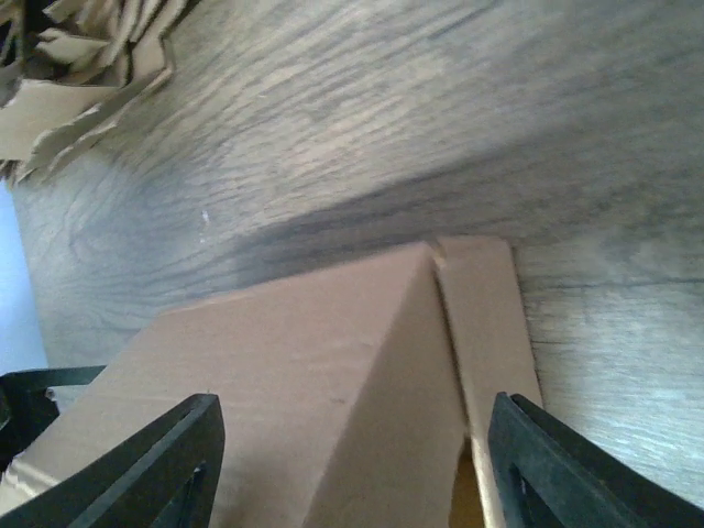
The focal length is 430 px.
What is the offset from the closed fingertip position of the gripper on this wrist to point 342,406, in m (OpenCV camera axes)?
(-0.003, -0.002, 0.002)

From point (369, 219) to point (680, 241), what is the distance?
4.65 inches

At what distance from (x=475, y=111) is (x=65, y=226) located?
1.632 ft

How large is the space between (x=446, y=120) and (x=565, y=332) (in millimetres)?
92

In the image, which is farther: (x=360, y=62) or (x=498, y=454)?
(x=360, y=62)

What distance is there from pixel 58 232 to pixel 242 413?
51.3 centimetres

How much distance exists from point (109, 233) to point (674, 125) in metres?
0.432

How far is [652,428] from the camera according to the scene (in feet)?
0.456

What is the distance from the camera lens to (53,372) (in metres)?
0.247

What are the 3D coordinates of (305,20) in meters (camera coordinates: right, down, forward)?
(-0.022, -0.120, 0.209)

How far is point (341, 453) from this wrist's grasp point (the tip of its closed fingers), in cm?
0.9

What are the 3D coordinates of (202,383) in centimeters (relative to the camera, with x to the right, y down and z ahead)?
(-5.0, 4.1, 14.6)

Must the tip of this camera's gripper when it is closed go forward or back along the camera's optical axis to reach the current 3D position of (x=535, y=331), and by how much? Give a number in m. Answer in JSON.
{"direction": "forward", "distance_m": 0.064}

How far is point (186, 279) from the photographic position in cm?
32.4

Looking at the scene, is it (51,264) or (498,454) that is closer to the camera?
(498,454)

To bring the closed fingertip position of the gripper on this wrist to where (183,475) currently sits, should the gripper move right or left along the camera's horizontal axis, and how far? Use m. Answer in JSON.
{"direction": "left", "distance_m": 0.031}

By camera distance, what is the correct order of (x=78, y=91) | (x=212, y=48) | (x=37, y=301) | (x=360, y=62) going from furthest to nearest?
(x=37, y=301) → (x=78, y=91) → (x=212, y=48) → (x=360, y=62)

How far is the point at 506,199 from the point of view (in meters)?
0.159

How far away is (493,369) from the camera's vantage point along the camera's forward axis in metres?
0.136

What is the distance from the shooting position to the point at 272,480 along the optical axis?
0.090m

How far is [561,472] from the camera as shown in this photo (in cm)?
6.4

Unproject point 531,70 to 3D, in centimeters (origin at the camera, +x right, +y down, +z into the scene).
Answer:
(6.3, -6.6, 14.6)

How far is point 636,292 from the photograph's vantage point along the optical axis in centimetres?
13.6

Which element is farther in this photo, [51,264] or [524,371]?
[51,264]

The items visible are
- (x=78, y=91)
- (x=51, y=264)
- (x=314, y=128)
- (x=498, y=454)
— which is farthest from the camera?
(x=51, y=264)

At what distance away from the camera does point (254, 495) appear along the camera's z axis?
90 mm

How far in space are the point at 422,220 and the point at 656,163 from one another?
0.273 feet
